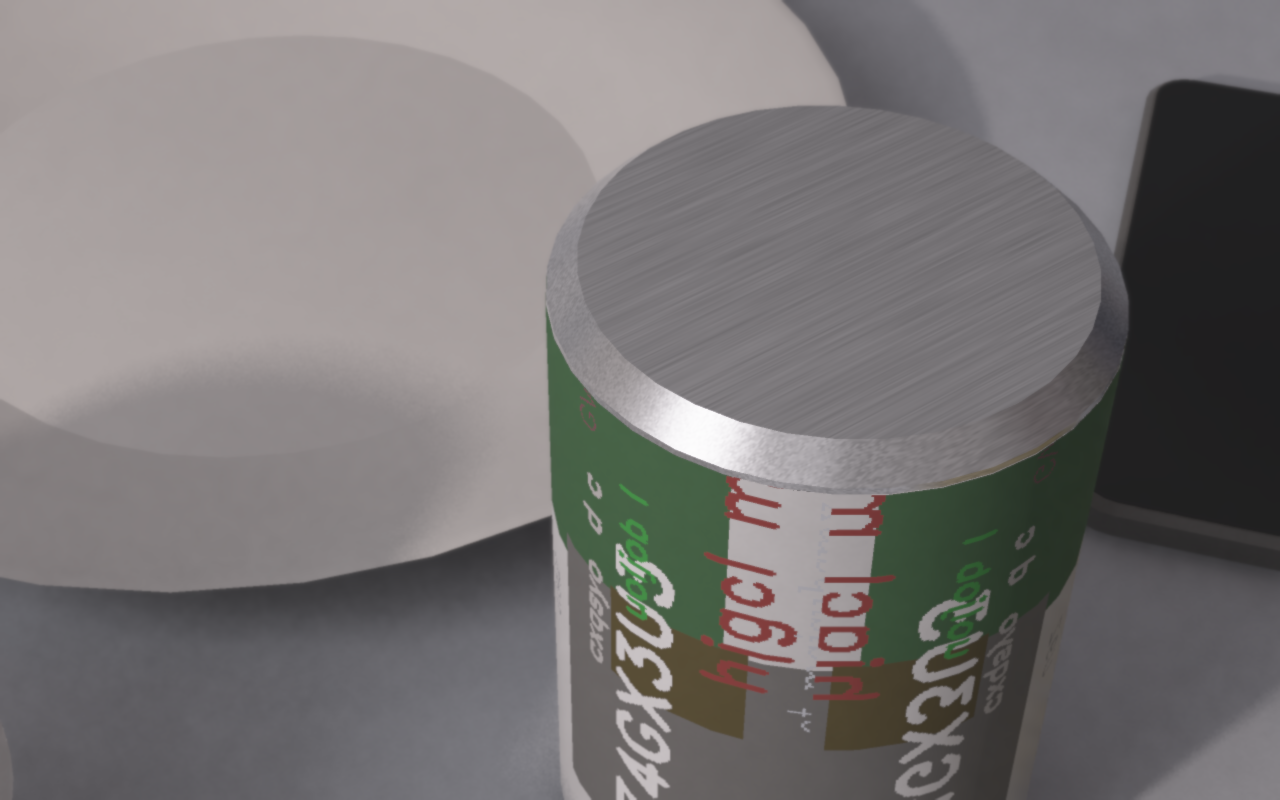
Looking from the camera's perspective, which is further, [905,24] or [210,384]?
[905,24]

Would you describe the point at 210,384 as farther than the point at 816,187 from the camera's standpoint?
Yes

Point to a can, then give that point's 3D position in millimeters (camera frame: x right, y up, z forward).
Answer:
(820, 459), at (21, -7, 242)

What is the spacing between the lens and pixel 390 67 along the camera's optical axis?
18.97 inches

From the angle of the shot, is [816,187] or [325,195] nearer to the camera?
[816,187]

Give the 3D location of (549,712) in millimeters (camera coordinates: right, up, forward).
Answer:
(-15, -52, 352)

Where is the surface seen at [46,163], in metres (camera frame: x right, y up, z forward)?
(-0.128, 0.051, 0.455)

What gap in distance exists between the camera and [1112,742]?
13.69 inches

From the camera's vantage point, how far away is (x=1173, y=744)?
0.348 metres

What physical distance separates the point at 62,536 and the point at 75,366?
6.1 centimetres

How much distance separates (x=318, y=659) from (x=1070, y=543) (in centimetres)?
14.3

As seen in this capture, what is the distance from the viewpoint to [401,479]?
14.82 inches

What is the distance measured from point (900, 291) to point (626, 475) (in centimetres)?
4.1

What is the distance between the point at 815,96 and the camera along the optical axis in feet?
1.447

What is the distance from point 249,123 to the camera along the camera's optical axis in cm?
46.6

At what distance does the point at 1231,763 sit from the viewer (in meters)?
0.345

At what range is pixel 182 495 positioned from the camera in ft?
1.231

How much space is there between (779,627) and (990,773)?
52 millimetres
